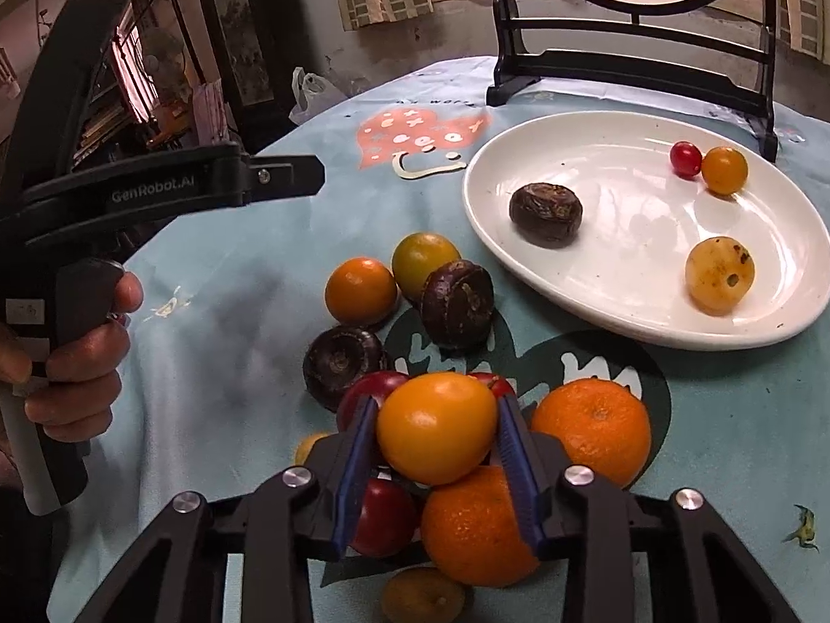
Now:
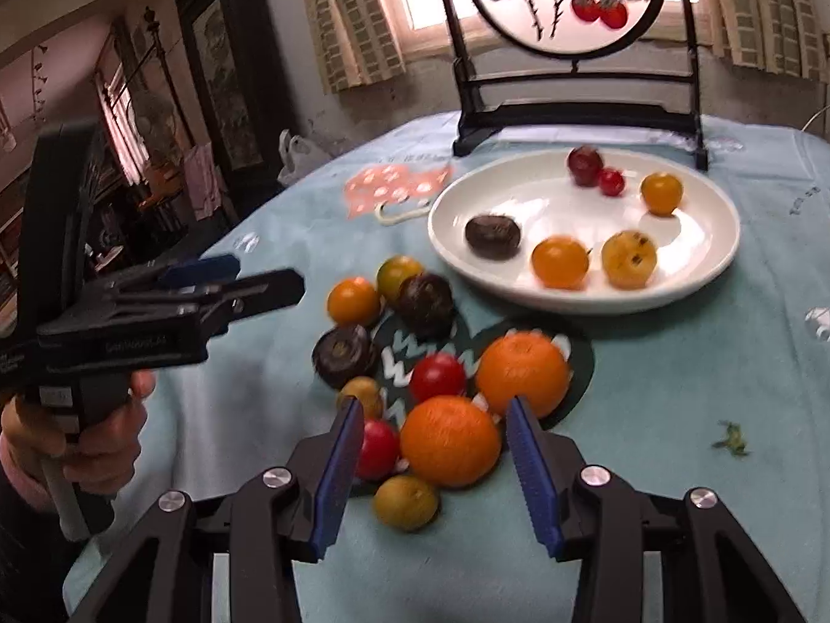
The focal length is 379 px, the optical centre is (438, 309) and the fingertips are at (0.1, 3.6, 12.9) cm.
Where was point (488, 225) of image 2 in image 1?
[545, 198]
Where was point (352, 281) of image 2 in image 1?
[362, 261]
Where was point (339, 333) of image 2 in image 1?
[341, 336]
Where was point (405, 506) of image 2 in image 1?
[424, 613]
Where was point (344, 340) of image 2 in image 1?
[347, 348]
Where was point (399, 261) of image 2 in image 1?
[424, 240]
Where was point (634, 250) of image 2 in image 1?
[732, 267]
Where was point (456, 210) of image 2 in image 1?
[499, 172]
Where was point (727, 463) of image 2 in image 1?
[794, 556]
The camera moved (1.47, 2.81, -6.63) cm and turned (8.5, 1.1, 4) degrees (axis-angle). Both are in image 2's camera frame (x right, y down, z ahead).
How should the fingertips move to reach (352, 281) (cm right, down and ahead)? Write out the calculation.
Match in image 1: (362, 261)
Lens distortion: small
Corrected for the turn = (362, 261) rotated by (-8.5, -1.1, -4) degrees = (354, 323)
Shift in y = 323 − 281 = 42 px
Pixels from centre = 323 − 309 = 14 px
Depth = (focal length × move down − pixels from centre × move ahead) / shift = (379 × 2.81 − 14 × (-6.63)) / 42 = (1064.99 − (-92.82)) / 42 = 1157.81 / 42 = 27.6 cm
Right of the camera = (x − centre x) × depth / focal length = (352 − 438) × 27.6 / 379 = -6.3 cm
Down from the camera = (y − centre y) × depth / focal length = (281 − 309) × 27.6 / 379 = -2.0 cm
Offset = (right, down, depth) − fingertips = (-6.3, -2.0, 27.6) − (0.1, 3.6, 12.9) = (-6.4, -5.6, 14.7) cm
Between the fingers? no
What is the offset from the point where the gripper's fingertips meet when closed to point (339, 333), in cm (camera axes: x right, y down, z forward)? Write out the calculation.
Match in image 1: (341, 336)
Lens distortion: small
Corrected for the turn = (341, 336) rotated by (-8.5, -1.1, -4) degrees = (335, 401)
Shift in y = 401 − 333 = 68 px
Pixels from centre = 401 − 309 = 92 px
Depth = (focal length × move down − pixels from centre × move ahead) / shift = (379 × 2.81 − 92 × (-6.63)) / 68 = (1064.99 − (-609.96)) / 68 = 1674.95 / 68 = 24.6 cm
Right of the camera = (x − centre x) × depth / focal length = (339 − 438) × 24.6 / 379 = -6.4 cm
Down from the camera = (y − centre y) × depth / focal length = (333 − 309) × 24.6 / 379 = 1.6 cm
Offset = (right, down, depth) − fingertips = (-6.4, 1.6, 24.6) − (0.1, 3.6, 12.9) = (-6.5, -2.0, 11.7) cm
Between the fingers? no
